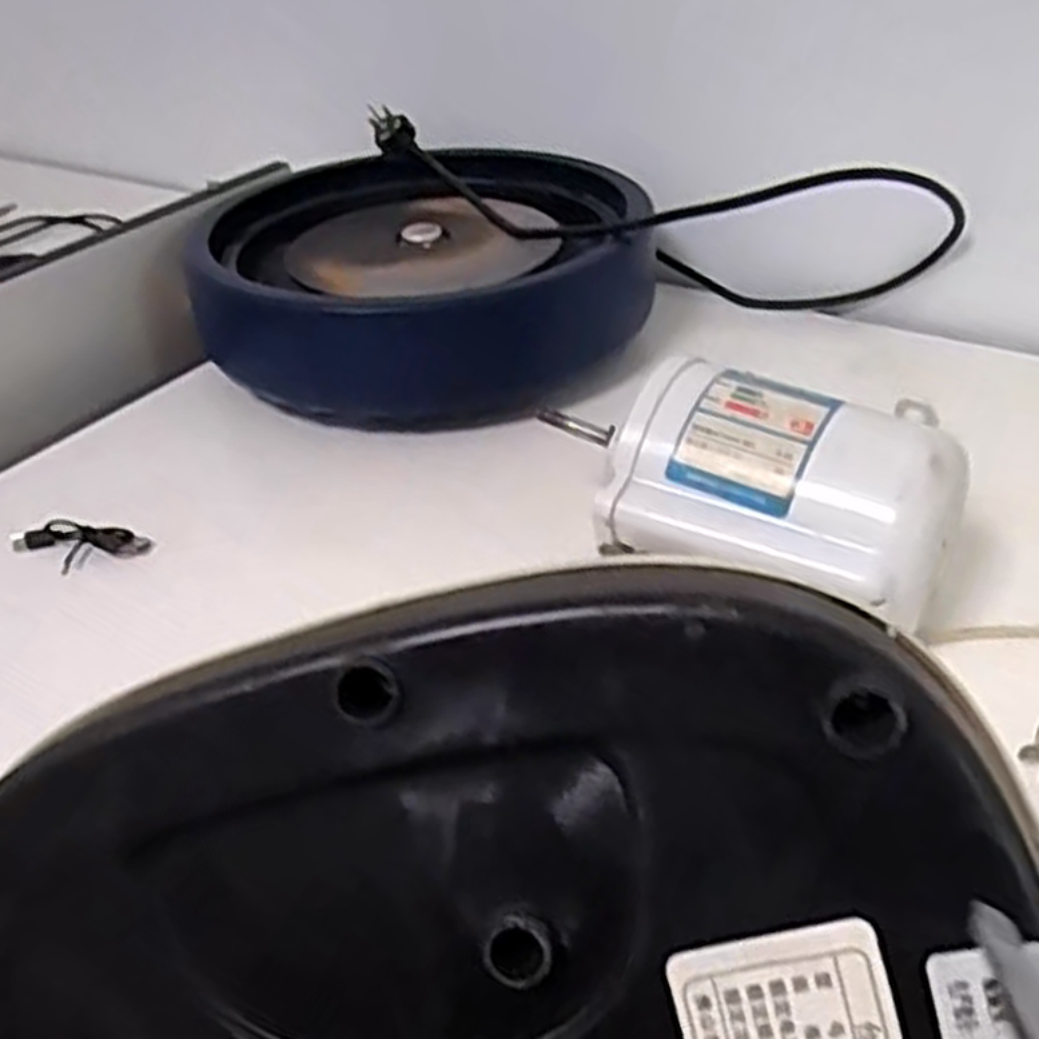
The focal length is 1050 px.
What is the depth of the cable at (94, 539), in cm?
55.1
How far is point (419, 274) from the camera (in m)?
0.68
